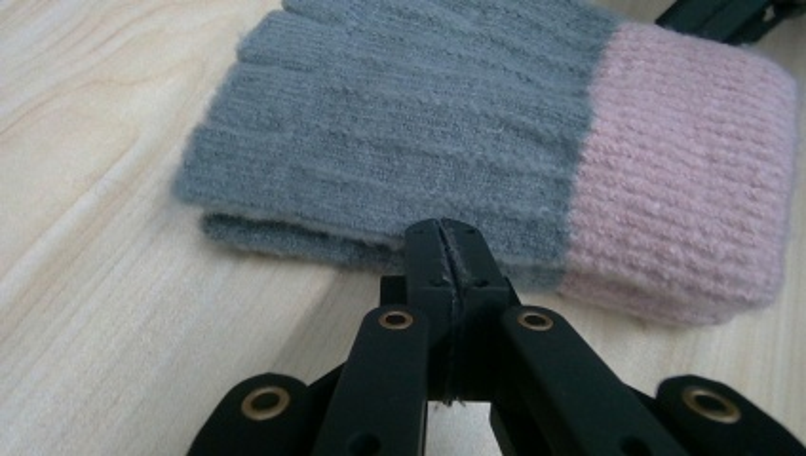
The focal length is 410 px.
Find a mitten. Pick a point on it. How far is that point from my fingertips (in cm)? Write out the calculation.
Where the fingertips would meet: at (438, 255), depth ≈ 11.4 cm
Mitten: at (535, 118), depth ≈ 11.4 cm
Ahead = object depth − fingertip depth = 11.4 − 11.4 = 0.0 cm
Right of the fingertips ≈ 2.7 cm
Down from the fingertips ≈ -3.8 cm
Distance = √(ahead² + right² + down²) = √(0.0² + 2.7² + (-3.8)²) = 4.7 cm
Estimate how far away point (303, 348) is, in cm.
10.8
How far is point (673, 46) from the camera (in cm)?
11.8
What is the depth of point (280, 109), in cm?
12.1
